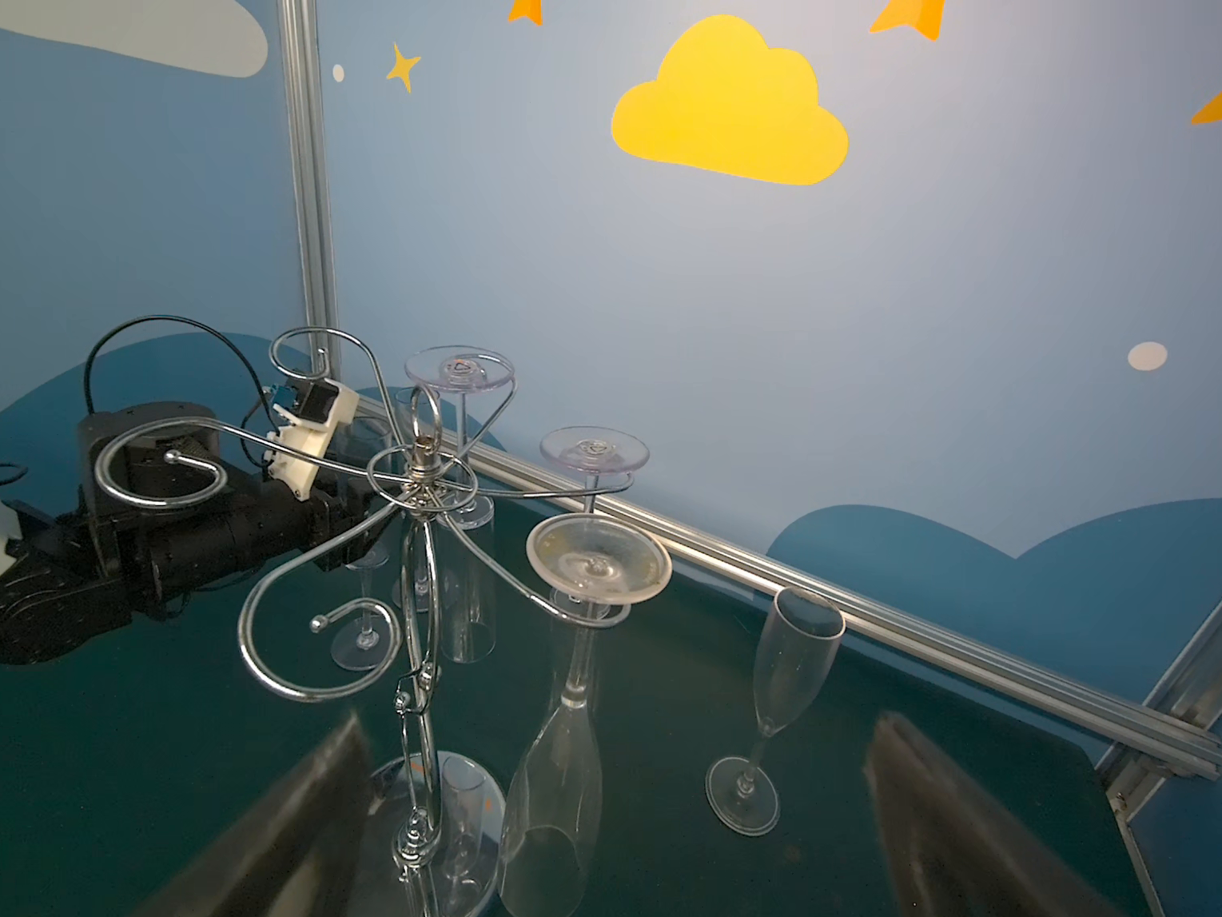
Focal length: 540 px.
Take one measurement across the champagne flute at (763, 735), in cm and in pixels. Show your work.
True size ≈ 22.1 cm
Edges: (731, 828), (814, 594)
Size in pixels = √((814 - 731)² + (828 - 594)²) = 248 px
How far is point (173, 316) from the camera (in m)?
0.694
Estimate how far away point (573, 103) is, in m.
0.626
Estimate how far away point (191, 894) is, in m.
0.064
